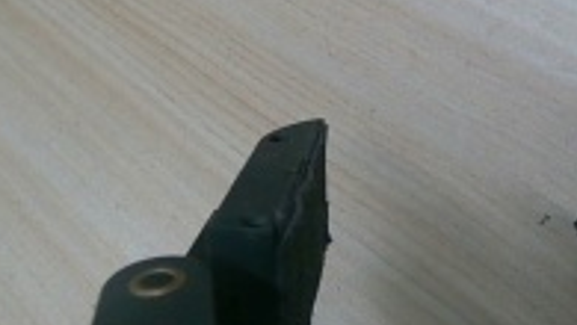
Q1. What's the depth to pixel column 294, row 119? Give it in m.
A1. 0.142 metres, roughly.

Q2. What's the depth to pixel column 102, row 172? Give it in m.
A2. 0.157 metres, roughly.

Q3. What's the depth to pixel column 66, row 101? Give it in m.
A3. 0.169 metres, roughly.

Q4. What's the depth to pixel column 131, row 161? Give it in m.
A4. 0.155 metres, roughly.

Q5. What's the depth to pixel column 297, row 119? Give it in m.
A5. 0.142 metres, roughly.

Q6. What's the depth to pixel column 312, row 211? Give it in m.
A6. 0.087 metres, roughly.

